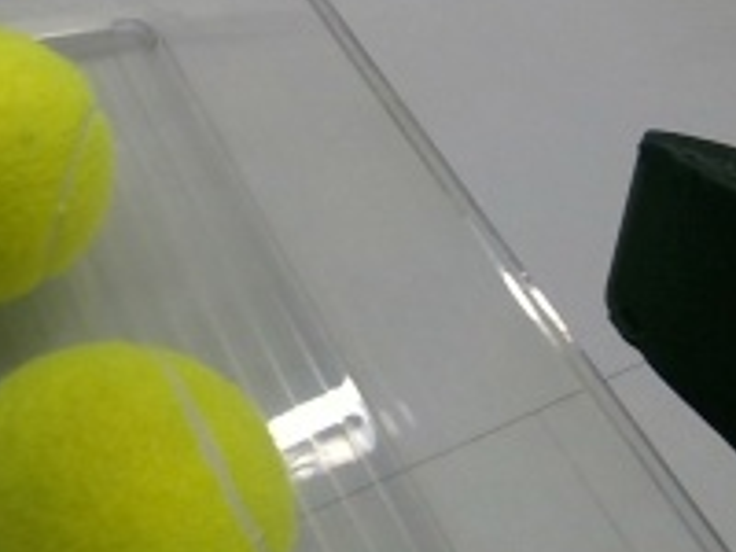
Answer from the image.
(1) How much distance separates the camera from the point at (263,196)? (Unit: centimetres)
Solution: 24.9 centimetres
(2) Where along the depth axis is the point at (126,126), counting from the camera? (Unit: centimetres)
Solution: 24.7 centimetres
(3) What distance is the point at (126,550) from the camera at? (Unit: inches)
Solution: 4.8 inches
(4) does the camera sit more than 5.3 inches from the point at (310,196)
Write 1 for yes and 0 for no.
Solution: 1
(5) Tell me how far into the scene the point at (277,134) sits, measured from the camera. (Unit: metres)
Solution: 0.249 metres
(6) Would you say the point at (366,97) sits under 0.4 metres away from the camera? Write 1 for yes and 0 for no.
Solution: 1
